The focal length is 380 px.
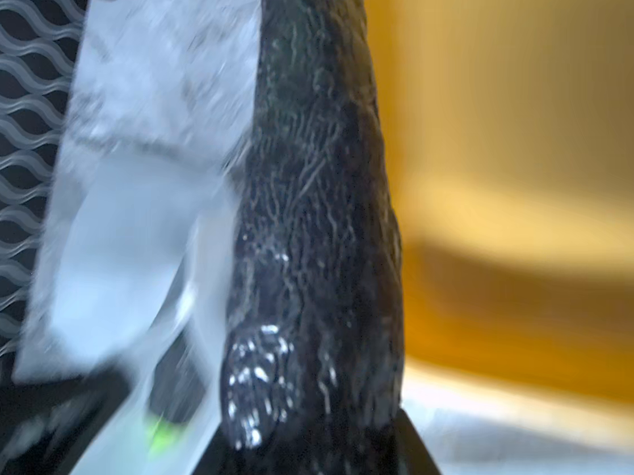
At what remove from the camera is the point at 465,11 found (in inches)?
9.14

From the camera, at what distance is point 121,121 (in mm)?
462

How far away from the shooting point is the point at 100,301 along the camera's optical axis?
45.5cm

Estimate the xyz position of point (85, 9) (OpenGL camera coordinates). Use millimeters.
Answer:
(-374, 345, -599)

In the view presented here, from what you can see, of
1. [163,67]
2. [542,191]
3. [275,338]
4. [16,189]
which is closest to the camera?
[275,338]

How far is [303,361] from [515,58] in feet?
0.728

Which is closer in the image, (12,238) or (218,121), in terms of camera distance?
(218,121)

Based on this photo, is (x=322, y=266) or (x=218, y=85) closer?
(x=322, y=266)

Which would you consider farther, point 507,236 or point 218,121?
point 218,121

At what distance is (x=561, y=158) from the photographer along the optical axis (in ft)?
0.657

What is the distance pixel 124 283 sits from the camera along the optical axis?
1.403ft

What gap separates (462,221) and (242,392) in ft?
0.620

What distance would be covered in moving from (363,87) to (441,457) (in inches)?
8.56

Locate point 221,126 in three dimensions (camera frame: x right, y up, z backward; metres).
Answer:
(-0.091, 0.099, -0.358)

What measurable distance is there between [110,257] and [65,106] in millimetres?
316

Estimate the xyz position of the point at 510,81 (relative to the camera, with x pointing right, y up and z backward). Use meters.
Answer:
(0.112, 0.085, -0.216)

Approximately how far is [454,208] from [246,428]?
0.634 ft

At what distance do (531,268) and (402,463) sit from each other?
172 millimetres

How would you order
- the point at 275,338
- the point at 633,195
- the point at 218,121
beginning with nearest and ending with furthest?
1. the point at 275,338
2. the point at 633,195
3. the point at 218,121

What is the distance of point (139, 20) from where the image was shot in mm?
455

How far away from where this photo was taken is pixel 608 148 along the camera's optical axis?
0.621 ft

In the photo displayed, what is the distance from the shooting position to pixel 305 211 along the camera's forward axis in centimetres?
7.4

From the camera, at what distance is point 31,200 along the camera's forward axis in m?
0.599
